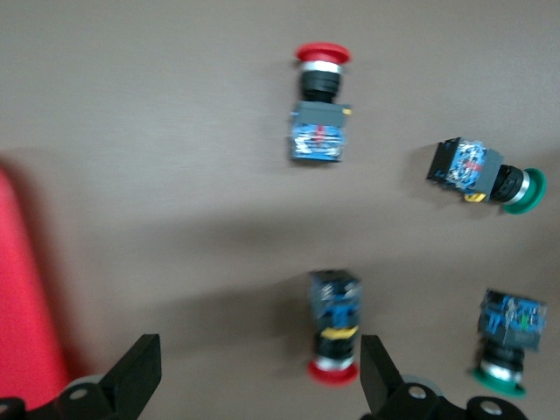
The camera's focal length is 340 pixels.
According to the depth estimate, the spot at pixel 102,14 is 0.226 m from the camera.
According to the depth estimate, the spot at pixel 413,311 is 0.281 m from the camera.
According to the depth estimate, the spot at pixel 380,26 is 0.256 m from the camera.
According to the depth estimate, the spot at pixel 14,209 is 0.205 m from the camera.
